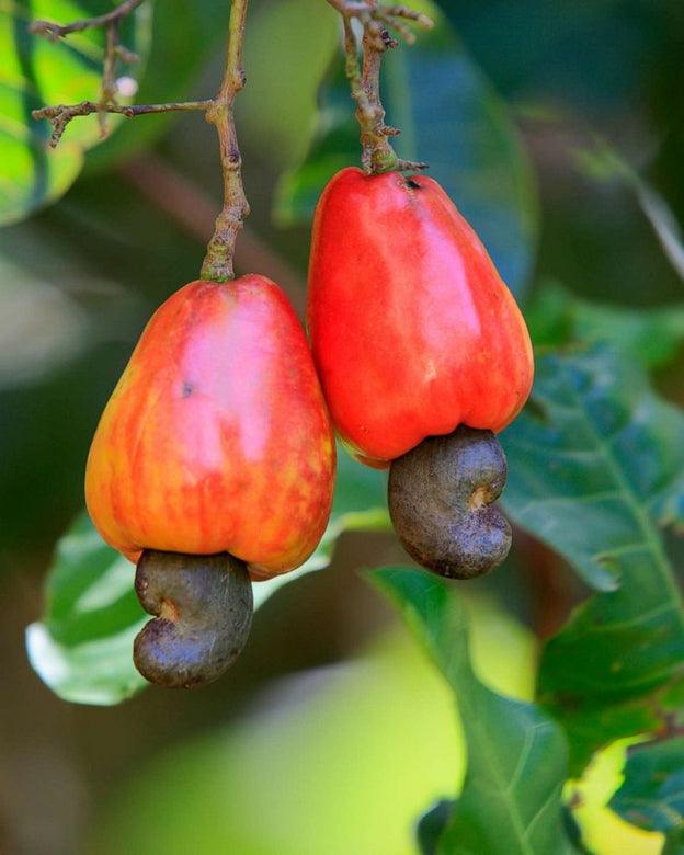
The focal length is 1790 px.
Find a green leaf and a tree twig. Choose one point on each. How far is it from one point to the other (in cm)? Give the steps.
Green leaf: at (115, 607), depth: about 55.4 cm
Tree twig: at (92, 106), depth: about 40.2 cm
Offset in the image plane: about 12.9 cm
Depth offset = 55.4 - 40.2 = 15.2 cm
Straight-line distance = sqrt(offset in the image plane^2 + depth offset^2) = sqrt(12.9^2 + 15.2^2) = 19.9 cm
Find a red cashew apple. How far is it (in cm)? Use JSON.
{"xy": [419, 358], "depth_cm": 39.3}
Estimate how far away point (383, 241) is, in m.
0.40
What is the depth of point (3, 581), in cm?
77.4
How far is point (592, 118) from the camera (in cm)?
76.8
